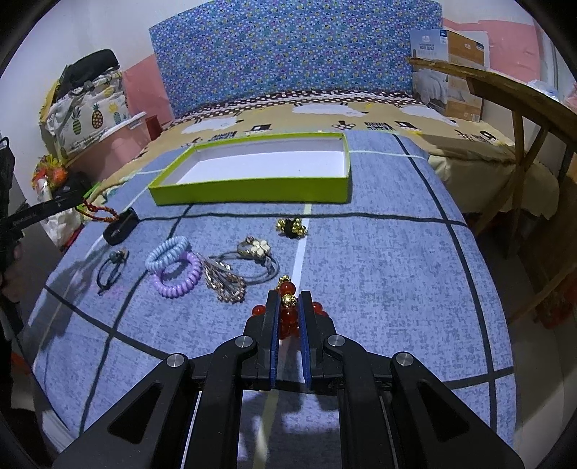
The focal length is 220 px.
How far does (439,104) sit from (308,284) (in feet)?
4.257

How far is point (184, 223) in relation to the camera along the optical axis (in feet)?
0.810

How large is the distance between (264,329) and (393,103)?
1326 mm

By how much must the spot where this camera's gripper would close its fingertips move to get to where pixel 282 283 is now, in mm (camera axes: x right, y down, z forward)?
(-4, -12, 3)

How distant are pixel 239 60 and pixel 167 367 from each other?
1.554 m

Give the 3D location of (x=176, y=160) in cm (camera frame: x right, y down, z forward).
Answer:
(-19.1, -14.2, 33.4)

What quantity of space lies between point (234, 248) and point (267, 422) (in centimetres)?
15.3

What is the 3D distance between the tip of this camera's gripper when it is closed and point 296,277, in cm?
4.9

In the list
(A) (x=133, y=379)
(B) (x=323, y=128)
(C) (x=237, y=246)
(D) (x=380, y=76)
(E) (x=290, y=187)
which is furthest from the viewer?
(D) (x=380, y=76)

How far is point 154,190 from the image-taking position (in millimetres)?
275

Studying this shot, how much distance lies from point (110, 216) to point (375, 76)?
1524mm

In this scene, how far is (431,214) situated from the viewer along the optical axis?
0.207m

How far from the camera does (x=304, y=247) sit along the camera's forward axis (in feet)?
0.652

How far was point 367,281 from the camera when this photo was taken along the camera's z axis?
6.46 inches

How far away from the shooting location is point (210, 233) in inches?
8.93

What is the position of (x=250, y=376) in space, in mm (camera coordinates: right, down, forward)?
(-11, 42, 60)

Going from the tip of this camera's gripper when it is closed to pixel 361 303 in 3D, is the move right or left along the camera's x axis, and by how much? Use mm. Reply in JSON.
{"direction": "right", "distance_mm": 53}

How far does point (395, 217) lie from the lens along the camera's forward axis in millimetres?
210

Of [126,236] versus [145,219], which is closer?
[126,236]

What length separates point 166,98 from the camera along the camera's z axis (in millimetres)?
1173

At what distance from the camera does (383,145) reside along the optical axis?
34.3cm

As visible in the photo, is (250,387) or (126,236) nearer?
(250,387)

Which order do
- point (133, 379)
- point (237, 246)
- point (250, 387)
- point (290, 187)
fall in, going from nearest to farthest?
point (250, 387)
point (133, 379)
point (237, 246)
point (290, 187)

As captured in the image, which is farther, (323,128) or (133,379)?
(323,128)

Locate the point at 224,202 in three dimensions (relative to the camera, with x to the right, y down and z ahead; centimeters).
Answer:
(-7.7, -4.9, 26.8)

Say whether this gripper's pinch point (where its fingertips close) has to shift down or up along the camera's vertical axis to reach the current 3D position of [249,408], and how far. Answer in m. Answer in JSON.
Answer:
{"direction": "down", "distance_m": 0.065}

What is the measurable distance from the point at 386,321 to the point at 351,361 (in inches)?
3.63
